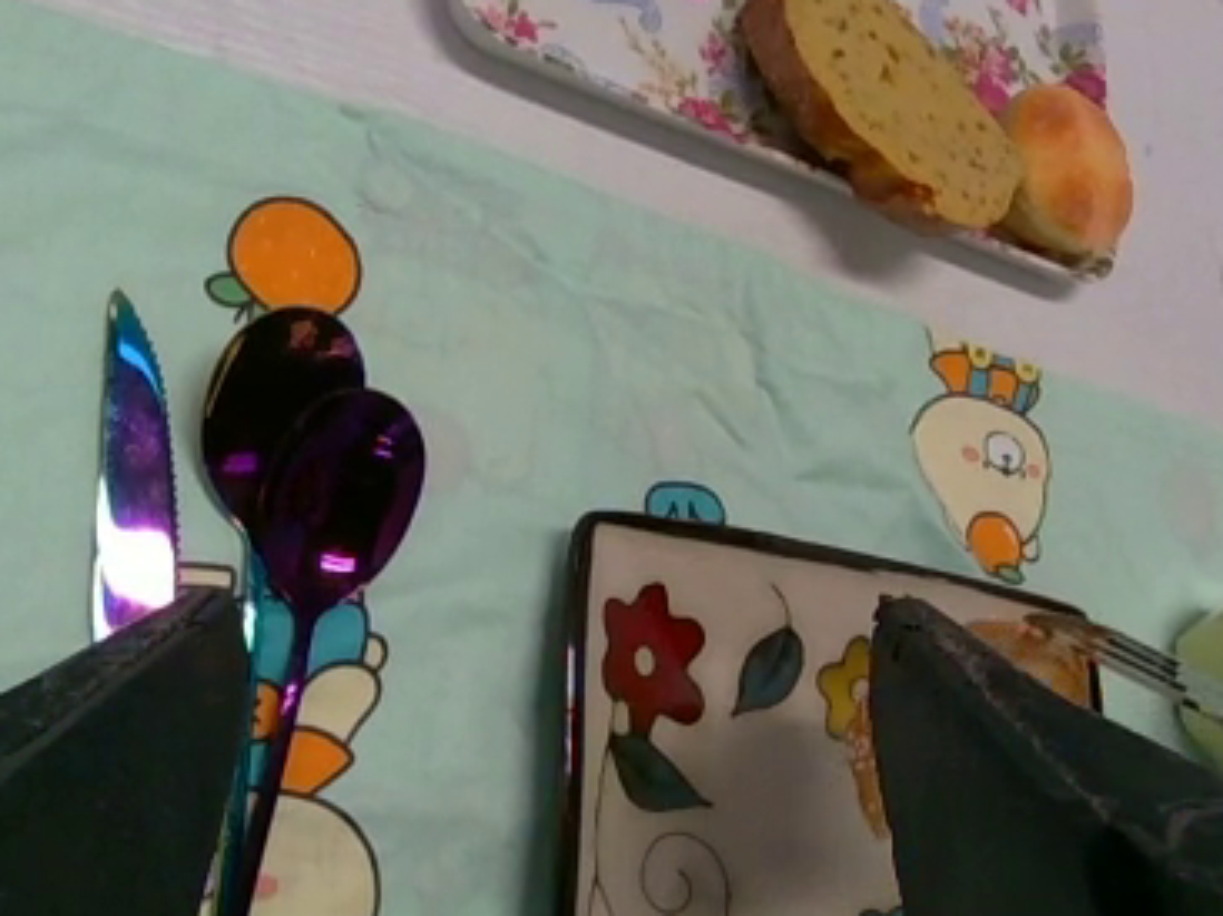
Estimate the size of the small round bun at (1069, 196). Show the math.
True span ≈ 6.4 cm
Edges: (1069, 88), (1069, 262)
Apparent span = 262 - 88 = 174 px
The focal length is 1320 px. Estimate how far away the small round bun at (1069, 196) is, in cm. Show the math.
Distance = focal length · true span / apparent span = 1320 · 6.4 / 174 = 48.6 cm
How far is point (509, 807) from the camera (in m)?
0.340
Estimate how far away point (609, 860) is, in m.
0.337
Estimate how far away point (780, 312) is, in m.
0.431
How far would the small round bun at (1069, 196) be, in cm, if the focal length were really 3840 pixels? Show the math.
Distance = focal length · true span / apparent span = 3840 · 6.4 / 174 = 141.2 cm
